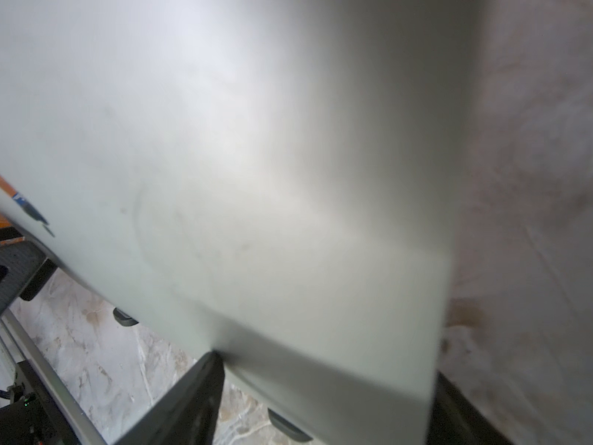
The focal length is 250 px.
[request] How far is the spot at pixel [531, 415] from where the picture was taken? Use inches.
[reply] It's about 3.3 inches away.
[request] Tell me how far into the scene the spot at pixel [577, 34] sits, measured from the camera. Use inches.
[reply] The depth is 3.1 inches.
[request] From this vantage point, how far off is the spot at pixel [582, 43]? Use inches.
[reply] Depth: 3.1 inches.
